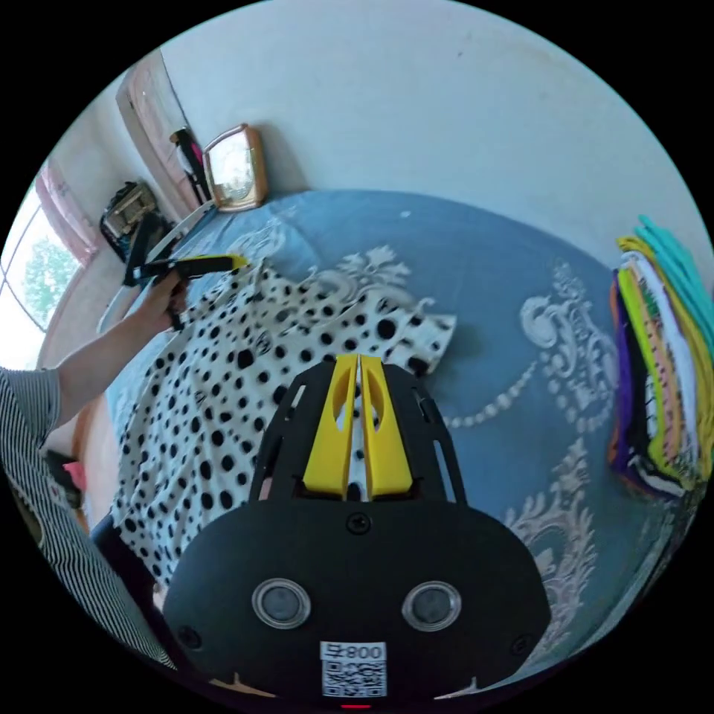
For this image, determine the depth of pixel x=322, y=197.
59.1 cm
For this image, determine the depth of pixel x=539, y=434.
21.2 cm
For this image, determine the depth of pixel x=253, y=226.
61.0 cm
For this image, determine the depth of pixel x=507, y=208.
38.6 cm
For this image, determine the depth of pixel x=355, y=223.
47.1 cm
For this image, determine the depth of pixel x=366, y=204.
51.0 cm
